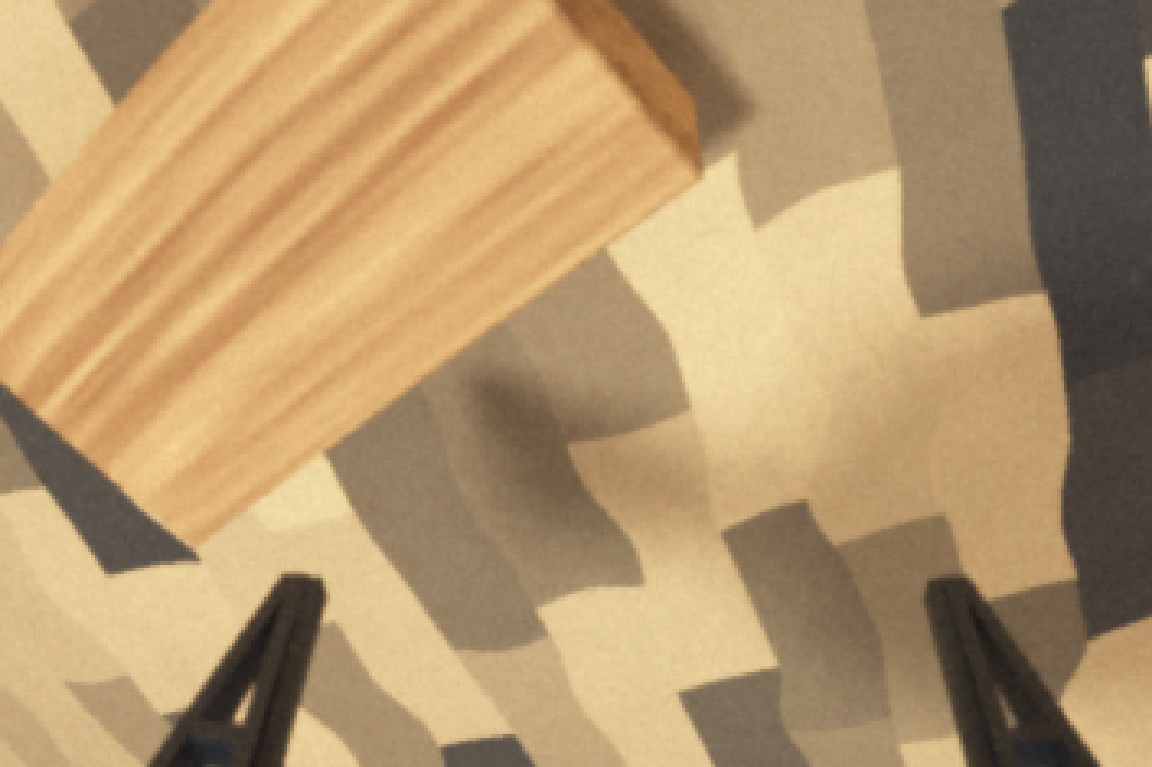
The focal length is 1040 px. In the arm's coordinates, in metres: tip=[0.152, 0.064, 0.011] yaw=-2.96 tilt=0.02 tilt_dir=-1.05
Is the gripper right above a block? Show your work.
Block: pixel (331, 184)
Spot straight below the gripper: (629, 340)
Gap right in the image ≈ -0.038 m
Gap up in the image ≈ 0.044 m
Image right, in the arm's axes = (cos(yaw), sin(yaw)) = (cos(-2.96), sin(-2.96)) = (-0.984, -0.181)
Image up, in the arm's axes = (-sin(yaw), cos(yaw)) = (0.181, -0.984)
Move = gap right * image right + gap up * image up = -0.038 * (-0.984, -0.181) + 0.044 * (0.181, -0.984) = (0.045, -0.036) m
New position = tip + move = (0.152, 0.064) + (0.045, -0.036) = (0.197, 0.028) m
Distance to move = sqrt(0.045^2 + (-0.036)^2) = 0.058 m
Lined up (within 0.02 m)? 0.058 >= 0.02, so no
